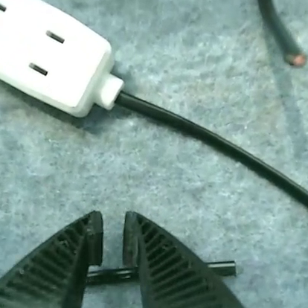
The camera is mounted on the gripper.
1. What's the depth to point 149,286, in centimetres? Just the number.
8.9
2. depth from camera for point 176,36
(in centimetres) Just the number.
12.9
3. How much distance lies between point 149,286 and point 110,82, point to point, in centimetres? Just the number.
6.9
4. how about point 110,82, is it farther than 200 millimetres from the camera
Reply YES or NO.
NO
